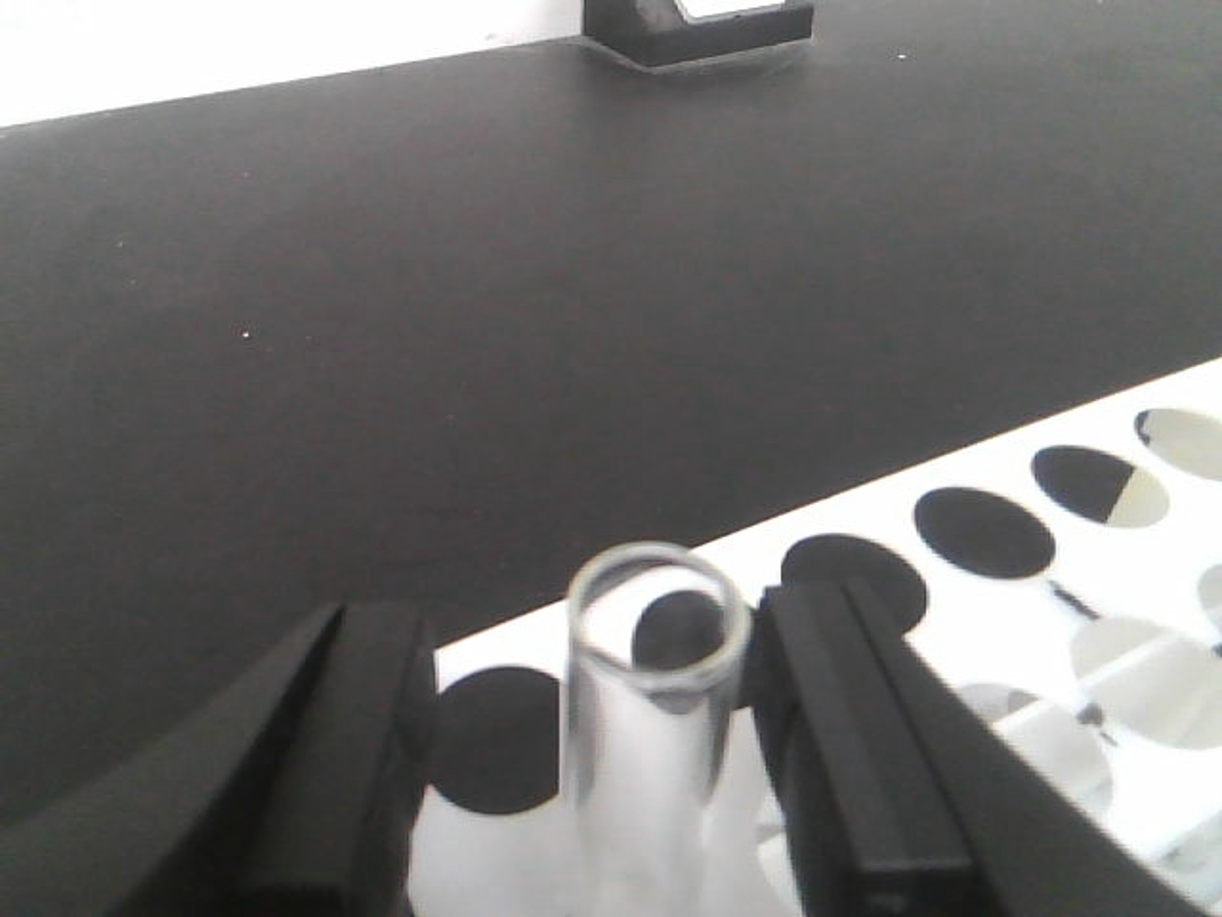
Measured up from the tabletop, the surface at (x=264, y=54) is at 18 mm.
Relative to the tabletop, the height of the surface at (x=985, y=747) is 137 mm.
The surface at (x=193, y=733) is 133 mm above the tabletop.
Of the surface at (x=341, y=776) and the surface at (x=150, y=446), the surface at (x=341, y=776) is higher.
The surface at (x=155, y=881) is 145 mm above the tabletop.
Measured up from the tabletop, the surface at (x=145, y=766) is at 136 mm.
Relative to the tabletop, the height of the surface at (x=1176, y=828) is 92 mm.
